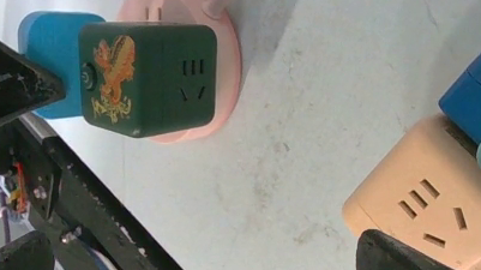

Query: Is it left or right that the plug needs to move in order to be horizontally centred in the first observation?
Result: left
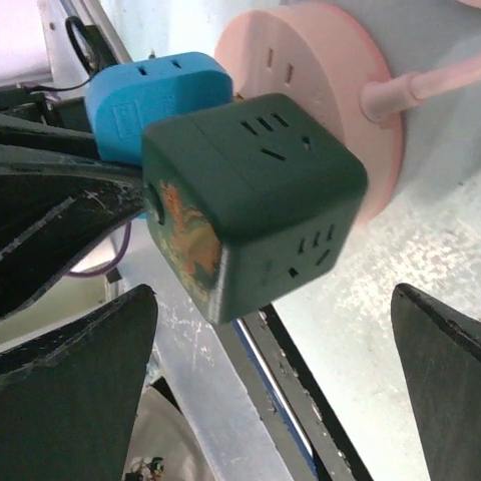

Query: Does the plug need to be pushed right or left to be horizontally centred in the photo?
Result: right
